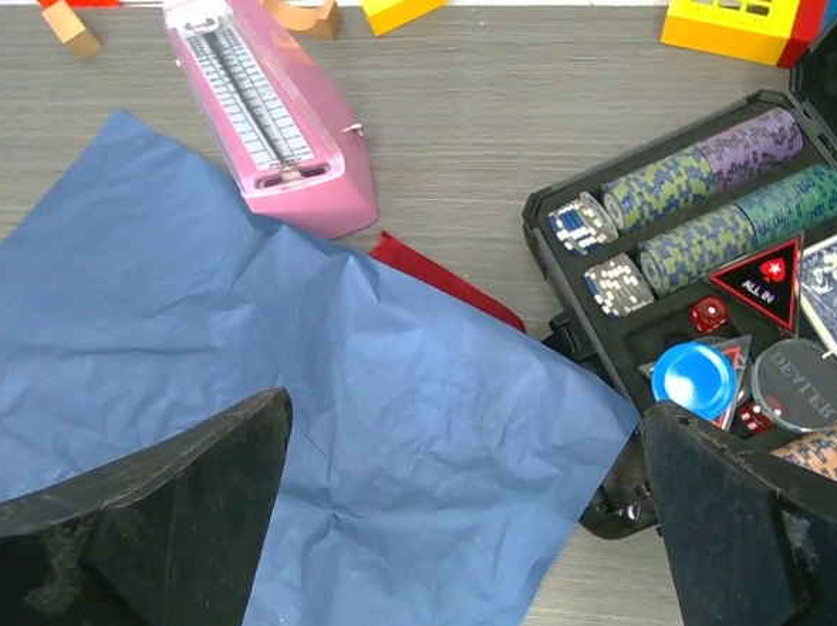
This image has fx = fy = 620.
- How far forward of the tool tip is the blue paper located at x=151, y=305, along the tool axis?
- 10.3 inches
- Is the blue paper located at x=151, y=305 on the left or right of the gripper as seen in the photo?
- left
